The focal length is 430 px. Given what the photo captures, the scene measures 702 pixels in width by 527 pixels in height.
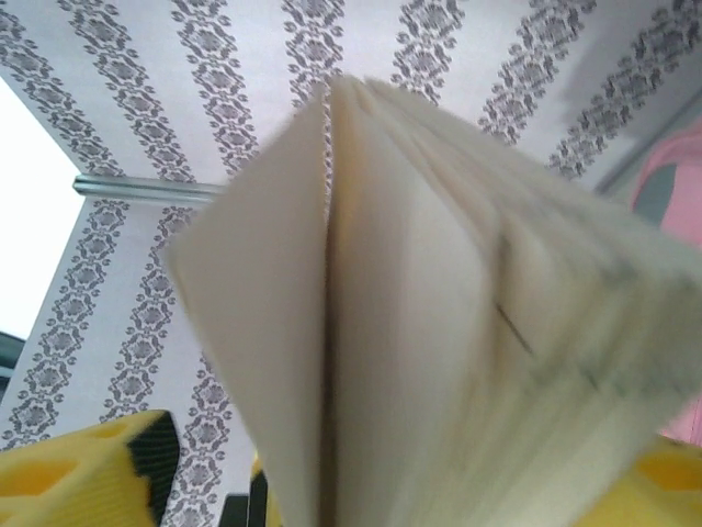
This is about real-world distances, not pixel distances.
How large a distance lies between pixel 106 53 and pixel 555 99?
1.982ft

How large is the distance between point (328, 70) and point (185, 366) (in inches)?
20.17

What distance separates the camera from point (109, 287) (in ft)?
2.492

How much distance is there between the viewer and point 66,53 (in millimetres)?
578

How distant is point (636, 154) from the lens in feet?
2.081

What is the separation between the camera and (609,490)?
0.215 ft

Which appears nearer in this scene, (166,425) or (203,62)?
(166,425)

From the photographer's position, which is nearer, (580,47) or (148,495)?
(148,495)

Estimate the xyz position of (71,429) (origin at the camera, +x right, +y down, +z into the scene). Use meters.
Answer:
(-0.434, 0.251, 0.663)

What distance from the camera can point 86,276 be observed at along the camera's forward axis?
30.07 inches

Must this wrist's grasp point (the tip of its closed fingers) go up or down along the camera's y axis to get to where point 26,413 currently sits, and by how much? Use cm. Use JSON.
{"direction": "down", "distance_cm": 19.1}

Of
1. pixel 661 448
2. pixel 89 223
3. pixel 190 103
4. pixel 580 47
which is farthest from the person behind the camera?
pixel 89 223

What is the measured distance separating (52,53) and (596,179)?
32.97 inches

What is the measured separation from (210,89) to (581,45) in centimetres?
48.6

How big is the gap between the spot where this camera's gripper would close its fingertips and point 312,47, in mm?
545

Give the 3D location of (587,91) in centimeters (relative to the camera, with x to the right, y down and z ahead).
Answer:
(30.8, -23.0, 55.7)

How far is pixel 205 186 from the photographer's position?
84.1 centimetres

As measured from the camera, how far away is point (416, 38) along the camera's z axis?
0.512 meters

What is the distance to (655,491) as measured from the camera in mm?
60

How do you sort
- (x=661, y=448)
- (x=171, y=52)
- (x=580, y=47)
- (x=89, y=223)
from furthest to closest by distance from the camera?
1. (x=89, y=223)
2. (x=171, y=52)
3. (x=580, y=47)
4. (x=661, y=448)

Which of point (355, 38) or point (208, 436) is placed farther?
point (208, 436)

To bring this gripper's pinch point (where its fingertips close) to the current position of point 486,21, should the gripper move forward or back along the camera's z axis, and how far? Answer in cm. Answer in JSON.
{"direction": "forward", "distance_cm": 39.0}

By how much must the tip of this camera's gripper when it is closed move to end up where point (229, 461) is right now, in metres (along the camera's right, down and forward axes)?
(-0.190, 0.266, 0.575)

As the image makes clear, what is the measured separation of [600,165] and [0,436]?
3.348 ft

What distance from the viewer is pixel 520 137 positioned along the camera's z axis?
0.646 m

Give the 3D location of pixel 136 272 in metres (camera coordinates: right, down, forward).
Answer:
(-0.388, 0.008, 0.776)

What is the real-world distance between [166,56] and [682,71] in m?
0.649
